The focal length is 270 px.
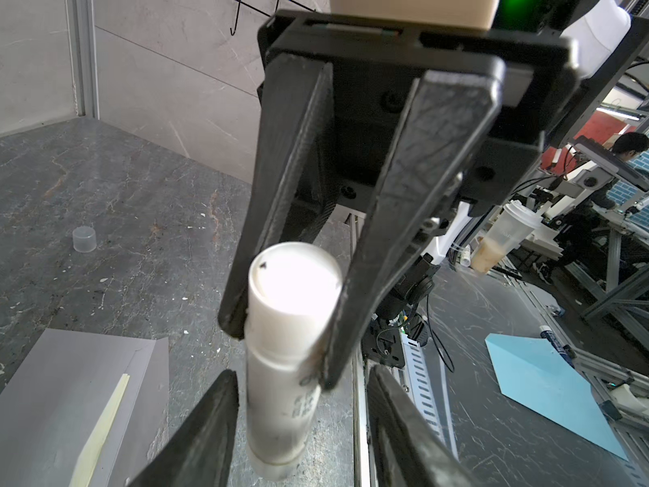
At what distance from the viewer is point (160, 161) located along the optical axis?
0.588 m

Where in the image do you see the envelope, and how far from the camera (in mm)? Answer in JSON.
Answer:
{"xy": [41, 400], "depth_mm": 240}

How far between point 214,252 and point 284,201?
16.67 inches

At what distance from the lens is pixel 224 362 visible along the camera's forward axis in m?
0.337

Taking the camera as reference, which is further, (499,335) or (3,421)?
(499,335)

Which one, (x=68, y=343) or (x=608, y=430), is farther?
(x=608, y=430)

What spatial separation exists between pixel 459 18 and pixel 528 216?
81.0cm

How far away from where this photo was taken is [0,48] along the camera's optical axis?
0.425m

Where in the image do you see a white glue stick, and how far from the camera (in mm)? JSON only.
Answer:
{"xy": [281, 425], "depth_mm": 84}

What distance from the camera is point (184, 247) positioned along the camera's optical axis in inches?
17.32

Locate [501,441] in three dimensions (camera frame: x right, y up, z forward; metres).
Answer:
(0.251, -0.264, 0.424)

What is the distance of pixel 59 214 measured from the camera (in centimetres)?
38.2

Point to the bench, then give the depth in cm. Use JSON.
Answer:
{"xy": [20, 189], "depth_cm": 38.4}

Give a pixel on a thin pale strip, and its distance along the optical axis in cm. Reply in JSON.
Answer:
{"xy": [104, 421], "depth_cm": 25.0}

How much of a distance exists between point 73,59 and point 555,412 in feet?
3.848

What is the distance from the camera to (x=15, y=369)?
247 mm

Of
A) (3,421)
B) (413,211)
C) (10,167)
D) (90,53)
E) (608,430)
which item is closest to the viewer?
(413,211)

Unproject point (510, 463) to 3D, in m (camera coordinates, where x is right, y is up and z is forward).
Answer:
(0.250, -0.278, 0.403)

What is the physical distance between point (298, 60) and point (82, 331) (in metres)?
0.372

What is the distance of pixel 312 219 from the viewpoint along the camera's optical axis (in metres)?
0.114

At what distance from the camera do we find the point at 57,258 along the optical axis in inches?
13.25
